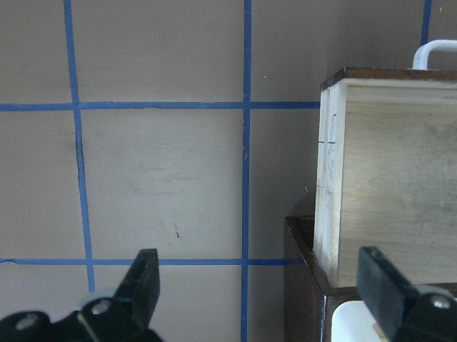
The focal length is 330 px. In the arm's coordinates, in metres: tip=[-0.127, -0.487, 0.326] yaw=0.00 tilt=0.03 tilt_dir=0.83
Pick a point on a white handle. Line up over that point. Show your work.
White handle: at (445, 45)
Going straight down, the gripper lands at: (242, 155)
Offset right in the picture ≈ 0.192 m
Offset up in the picture ≈ 0.123 m
Picture right, in the arm's axes = (cos(yaw), sin(yaw)) = (cos(0.00), sin(0.00)) = (1.000, 0.000)
Picture up, in the arm's axes = (-sin(yaw), cos(yaw)) = (0.000, 1.000)
Move = offset right · picture right + offset up · picture up = 0.192 · (1.000, 0.000) + 0.123 · (0.000, 1.000) = (0.192, 0.123) m
Target = tip + move = (-0.127, -0.487) + (0.192, 0.123) = (0.065, -0.364) m
Length of the move = √(0.192² + 0.123²) = 0.228 m
Lined up before the move (within 0.02 m)? 0.228 ≥ 0.02, so no
